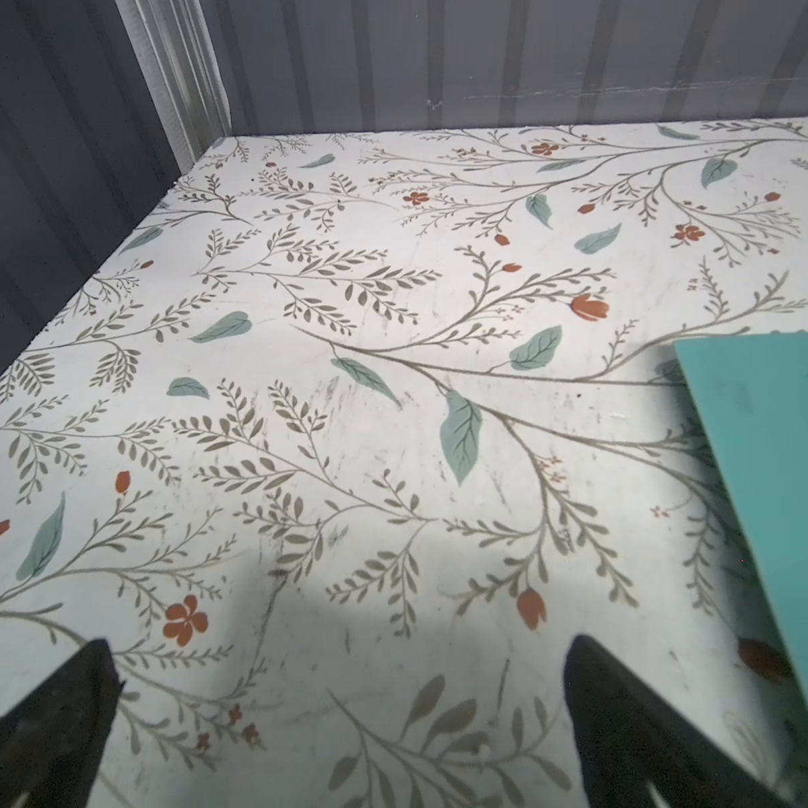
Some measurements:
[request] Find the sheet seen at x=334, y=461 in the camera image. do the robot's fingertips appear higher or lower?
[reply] lower
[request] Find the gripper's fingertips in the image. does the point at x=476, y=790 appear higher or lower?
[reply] lower
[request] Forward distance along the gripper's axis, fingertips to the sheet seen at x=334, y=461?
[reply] 8.6 centimeters
